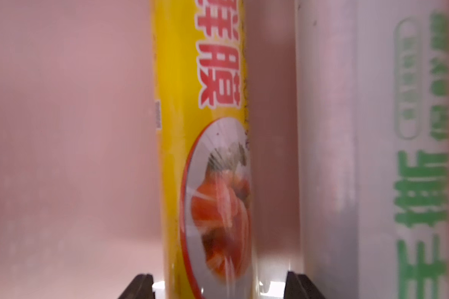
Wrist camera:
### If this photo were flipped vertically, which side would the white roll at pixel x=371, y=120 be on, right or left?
Right.

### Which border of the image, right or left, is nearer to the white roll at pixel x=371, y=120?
Right.

